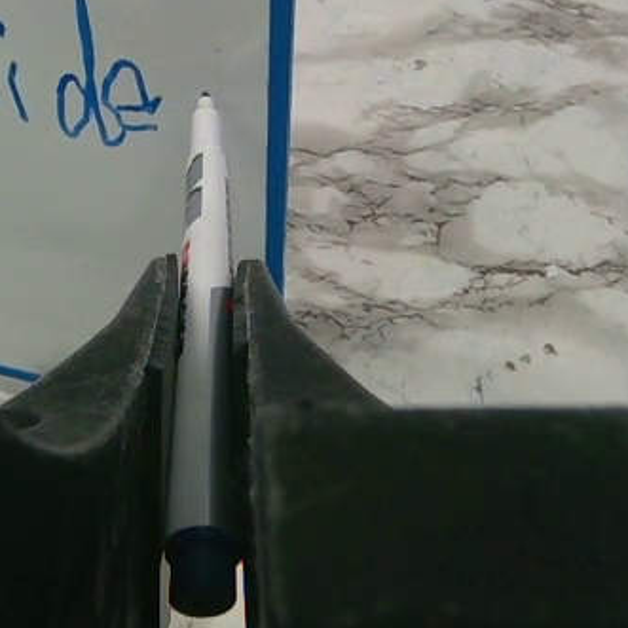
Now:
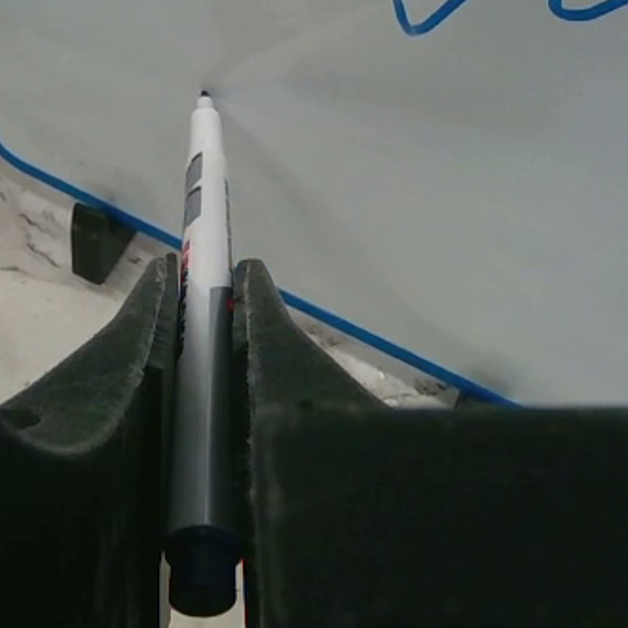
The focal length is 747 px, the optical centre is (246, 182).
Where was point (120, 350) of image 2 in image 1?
on the gripper
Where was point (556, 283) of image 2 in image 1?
[38, 273]
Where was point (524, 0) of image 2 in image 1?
out of view
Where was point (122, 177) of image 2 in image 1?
out of view
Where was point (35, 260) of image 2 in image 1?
out of view
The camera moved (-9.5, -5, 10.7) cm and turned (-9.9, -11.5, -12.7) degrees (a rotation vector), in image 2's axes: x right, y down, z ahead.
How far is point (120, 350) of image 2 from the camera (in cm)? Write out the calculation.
Same point in image 1: it moves with the camera, so can't triangulate
Depth by eye: about 10.2 cm
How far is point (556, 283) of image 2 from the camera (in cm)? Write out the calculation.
Same point in image 1: (38, 273)
Lens distortion: small
Corrected for the turn = (38, 273) rotated by (9.9, 11.5, 12.7) degrees = (192, 113)
Disparity in x = 192 - 556 = -364 px
Pixels from centre = 192 - 246 = -54 px
Depth = (focal length * move right - pixels from centre * move ahead) / disparity = (747 * (-9.5) - (-54) * 10.7) / (-364) = (-7096.5 - (-577.8)) / (-364) = -6518.7 / (-364) = 17.9 cm
